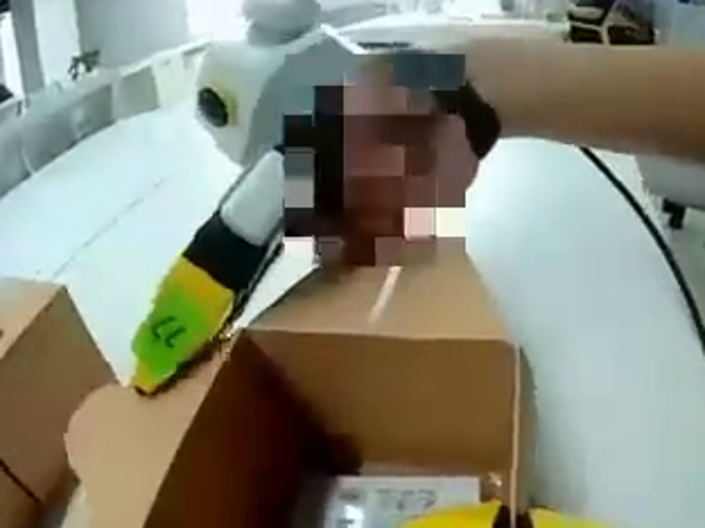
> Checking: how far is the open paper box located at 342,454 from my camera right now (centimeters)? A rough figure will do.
19 cm or so.
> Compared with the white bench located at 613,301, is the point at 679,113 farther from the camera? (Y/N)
N
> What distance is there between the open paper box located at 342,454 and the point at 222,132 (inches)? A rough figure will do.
Best guess: 6 in.
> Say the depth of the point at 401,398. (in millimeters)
It's 166 mm away.
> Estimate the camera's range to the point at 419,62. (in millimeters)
Roughly 209 mm from the viewpoint.
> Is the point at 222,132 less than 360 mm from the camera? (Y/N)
Y
